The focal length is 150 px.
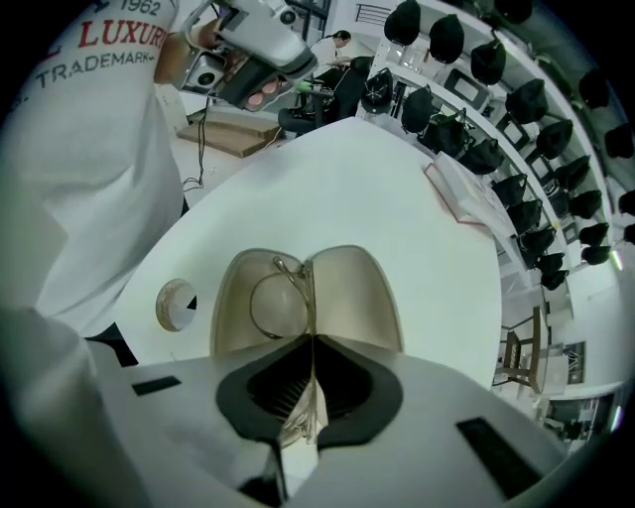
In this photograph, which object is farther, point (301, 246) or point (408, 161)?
point (408, 161)

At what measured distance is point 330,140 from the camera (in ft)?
0.964

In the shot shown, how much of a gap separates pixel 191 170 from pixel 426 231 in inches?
73.61

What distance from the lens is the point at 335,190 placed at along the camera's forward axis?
0.223m

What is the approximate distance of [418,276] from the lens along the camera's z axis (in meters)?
0.188

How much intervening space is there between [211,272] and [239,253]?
3.8 cm

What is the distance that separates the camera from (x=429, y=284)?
18.6cm

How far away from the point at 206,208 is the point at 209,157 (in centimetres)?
170.6

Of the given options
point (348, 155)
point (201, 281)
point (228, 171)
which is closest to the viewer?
point (201, 281)

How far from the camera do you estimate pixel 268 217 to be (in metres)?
0.183

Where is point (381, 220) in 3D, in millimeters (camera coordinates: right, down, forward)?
(97, -57, 213)

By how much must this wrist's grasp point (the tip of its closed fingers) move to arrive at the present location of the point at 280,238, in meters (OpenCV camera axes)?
(-0.038, -0.077, 0.068)

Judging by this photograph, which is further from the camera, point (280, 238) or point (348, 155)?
point (348, 155)

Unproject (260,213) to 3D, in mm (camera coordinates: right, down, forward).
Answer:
(-75, -58, 184)

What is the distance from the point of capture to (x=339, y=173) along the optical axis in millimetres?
243

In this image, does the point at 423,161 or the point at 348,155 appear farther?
the point at 423,161

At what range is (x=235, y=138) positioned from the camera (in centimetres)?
120.7

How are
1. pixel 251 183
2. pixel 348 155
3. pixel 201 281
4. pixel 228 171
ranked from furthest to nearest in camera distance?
1. pixel 228 171
2. pixel 348 155
3. pixel 251 183
4. pixel 201 281

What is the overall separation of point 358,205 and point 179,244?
256 mm

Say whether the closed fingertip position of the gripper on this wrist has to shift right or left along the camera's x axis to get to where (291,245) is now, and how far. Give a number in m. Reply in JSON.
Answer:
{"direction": "left", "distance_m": 0.024}

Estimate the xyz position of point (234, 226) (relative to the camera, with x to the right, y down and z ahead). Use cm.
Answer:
(-10.4, -4.0, 17.1)

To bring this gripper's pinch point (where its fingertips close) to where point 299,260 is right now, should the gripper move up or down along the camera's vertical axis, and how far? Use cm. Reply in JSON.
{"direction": "up", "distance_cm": 5.1}

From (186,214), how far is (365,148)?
1.281ft

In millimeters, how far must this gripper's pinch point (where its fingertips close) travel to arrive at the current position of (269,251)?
95

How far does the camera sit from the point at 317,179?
227 mm

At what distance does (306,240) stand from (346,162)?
0.658ft

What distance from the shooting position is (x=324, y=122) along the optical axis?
35.11 inches
